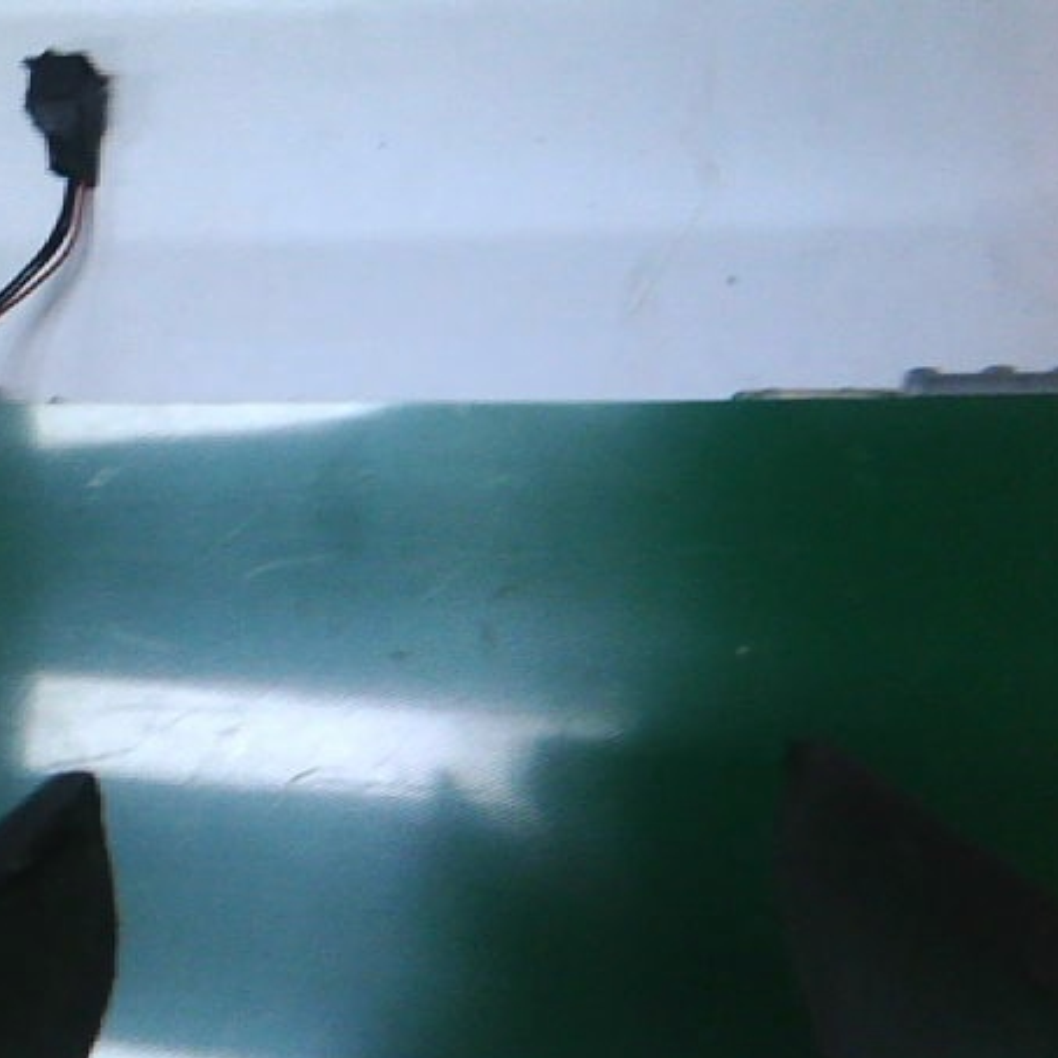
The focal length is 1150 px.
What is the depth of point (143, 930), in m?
0.237
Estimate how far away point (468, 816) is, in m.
0.231
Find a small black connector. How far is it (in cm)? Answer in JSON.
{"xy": [66, 87], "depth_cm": 34.5}
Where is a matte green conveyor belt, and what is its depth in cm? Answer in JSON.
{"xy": [433, 694], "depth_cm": 23.7}
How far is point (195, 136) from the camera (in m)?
0.352
